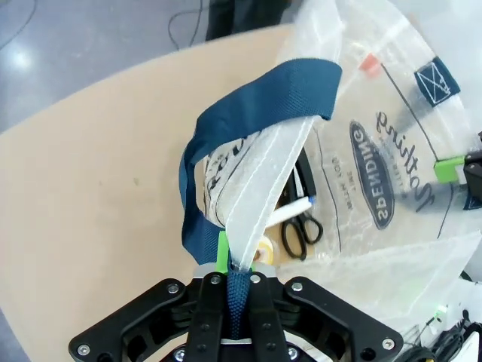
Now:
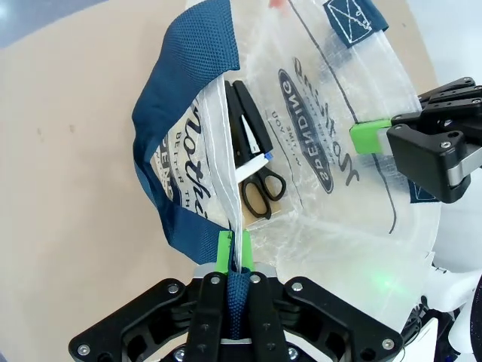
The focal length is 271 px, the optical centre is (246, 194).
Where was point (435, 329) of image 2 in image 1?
[477, 344]
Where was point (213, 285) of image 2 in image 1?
on the gripper
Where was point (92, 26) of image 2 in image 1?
[144, 72]
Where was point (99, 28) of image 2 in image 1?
[151, 75]
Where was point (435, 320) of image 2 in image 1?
[476, 333]
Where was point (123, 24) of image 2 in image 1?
[176, 71]
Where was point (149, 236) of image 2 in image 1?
hidden
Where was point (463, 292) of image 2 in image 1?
out of view
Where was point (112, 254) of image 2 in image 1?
hidden
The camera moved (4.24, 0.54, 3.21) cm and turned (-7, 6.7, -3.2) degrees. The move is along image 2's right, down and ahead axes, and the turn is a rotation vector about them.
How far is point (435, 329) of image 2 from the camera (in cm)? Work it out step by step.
Match in image 1: (477, 344)
Lens distortion: too large to triangulate
Depth ≈ 97.2 cm
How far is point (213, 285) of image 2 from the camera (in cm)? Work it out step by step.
Match in image 1: it moves with the camera, so can't triangulate
Depth ≈ 10.8 cm
